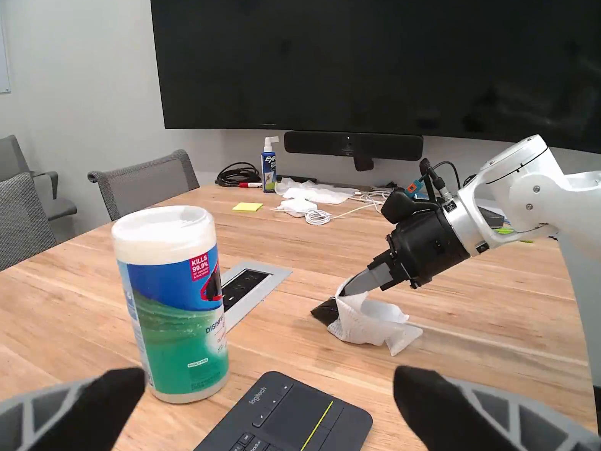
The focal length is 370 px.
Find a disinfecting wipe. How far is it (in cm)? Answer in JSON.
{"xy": [164, 246], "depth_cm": 34.6}
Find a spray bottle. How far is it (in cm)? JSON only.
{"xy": [266, 154], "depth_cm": 127.1}
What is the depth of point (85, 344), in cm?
54.5
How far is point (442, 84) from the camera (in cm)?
100.7
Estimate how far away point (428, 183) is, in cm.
43.7
